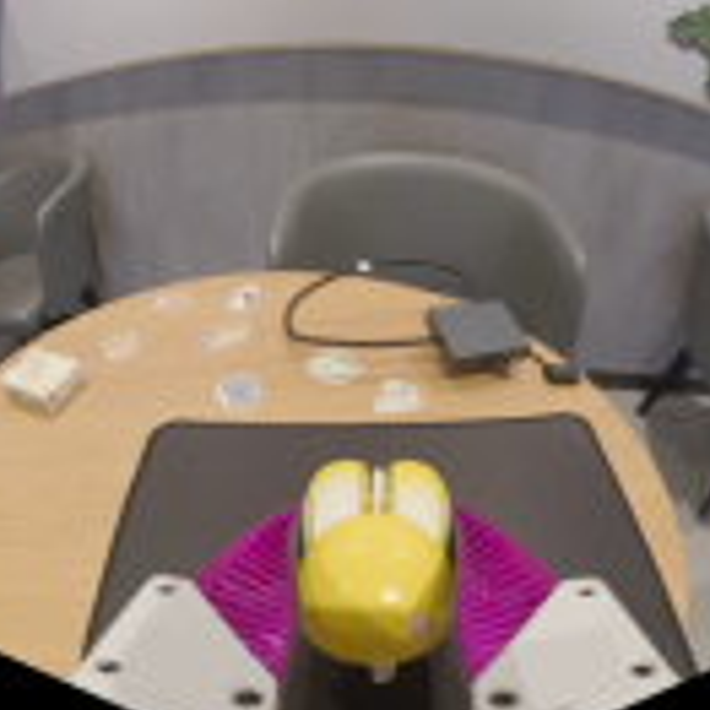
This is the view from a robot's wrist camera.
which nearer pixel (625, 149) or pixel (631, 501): pixel (631, 501)
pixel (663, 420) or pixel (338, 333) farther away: pixel (663, 420)
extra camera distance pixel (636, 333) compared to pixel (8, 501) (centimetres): 120.2
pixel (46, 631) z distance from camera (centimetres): 17.4
